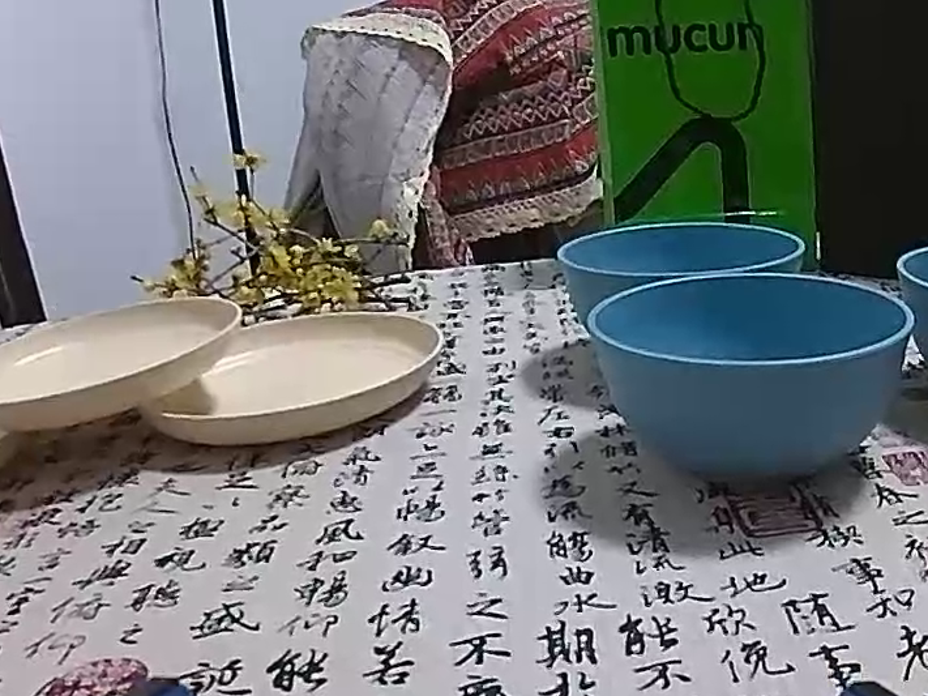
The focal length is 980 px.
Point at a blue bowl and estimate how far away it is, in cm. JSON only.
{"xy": [743, 380], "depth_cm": 38.6}
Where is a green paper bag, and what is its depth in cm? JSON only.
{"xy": [698, 38], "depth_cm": 73.4}
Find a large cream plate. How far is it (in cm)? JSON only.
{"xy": [293, 357], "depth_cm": 67.6}
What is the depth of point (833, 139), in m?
0.750
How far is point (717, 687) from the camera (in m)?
0.316
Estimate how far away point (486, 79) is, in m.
1.285
